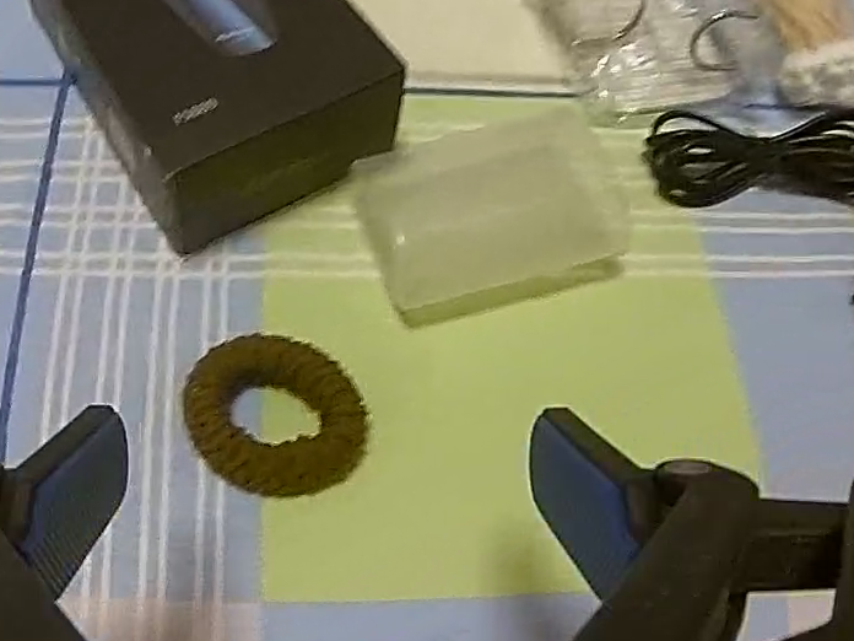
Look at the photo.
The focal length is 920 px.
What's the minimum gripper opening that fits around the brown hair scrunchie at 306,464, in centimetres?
4.6 centimetres
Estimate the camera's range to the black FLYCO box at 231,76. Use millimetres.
259 millimetres
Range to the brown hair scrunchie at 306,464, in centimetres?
23.3 centimetres
